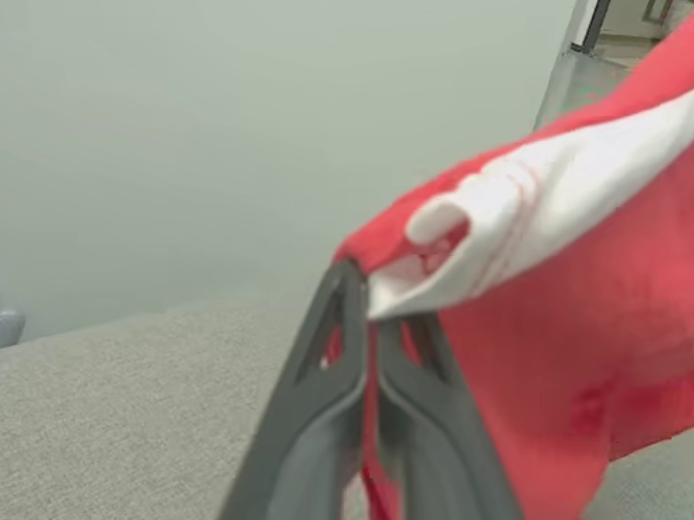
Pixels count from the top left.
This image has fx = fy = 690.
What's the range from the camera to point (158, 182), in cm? About 67 cm from the camera.
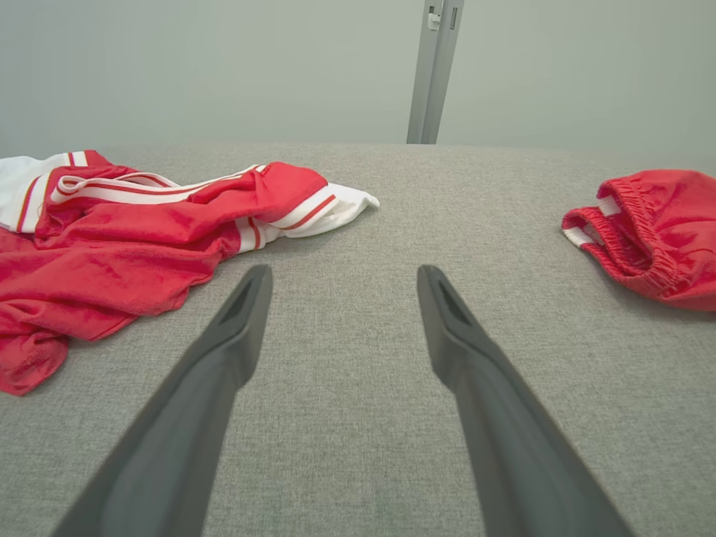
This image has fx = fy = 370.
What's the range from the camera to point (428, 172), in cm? About 36 cm from the camera.
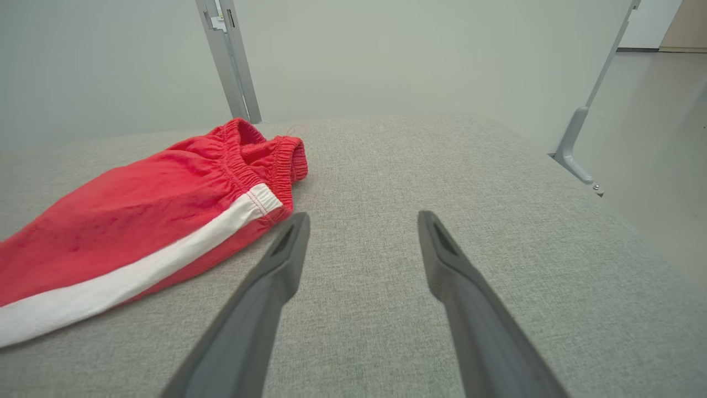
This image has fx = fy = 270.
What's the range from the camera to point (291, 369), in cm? About 16 cm from the camera.
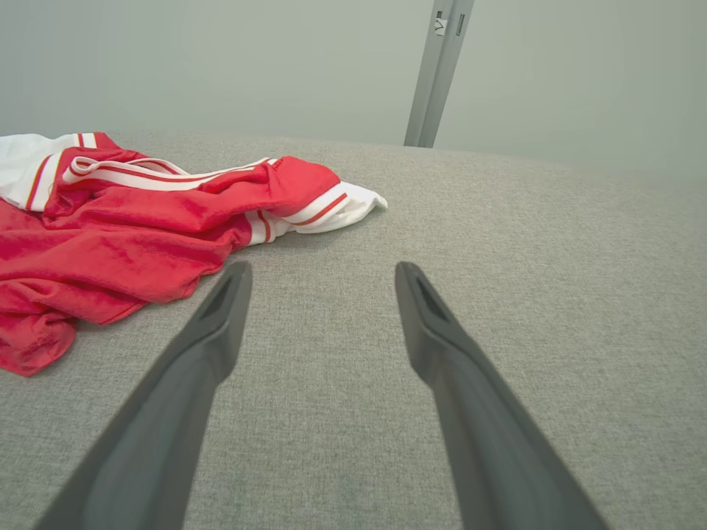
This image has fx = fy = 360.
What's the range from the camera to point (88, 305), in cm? About 17 cm from the camera.
